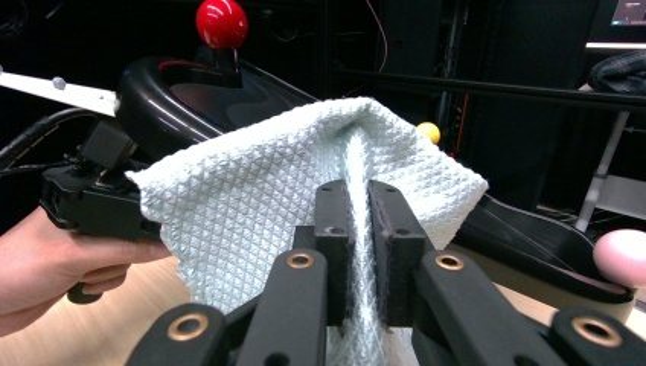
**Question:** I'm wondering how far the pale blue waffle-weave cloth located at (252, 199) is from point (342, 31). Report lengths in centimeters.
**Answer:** About 141.1 cm, straight-line.

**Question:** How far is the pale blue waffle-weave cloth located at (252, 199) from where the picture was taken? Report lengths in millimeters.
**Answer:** Maybe 97 mm.

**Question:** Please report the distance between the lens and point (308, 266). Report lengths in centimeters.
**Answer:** 6.7 cm.

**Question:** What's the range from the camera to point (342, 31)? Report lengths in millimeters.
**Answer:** The depth is 1357 mm.

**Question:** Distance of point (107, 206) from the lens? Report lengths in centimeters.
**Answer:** About 20.4 cm from the camera.

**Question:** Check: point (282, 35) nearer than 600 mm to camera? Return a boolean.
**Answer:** false

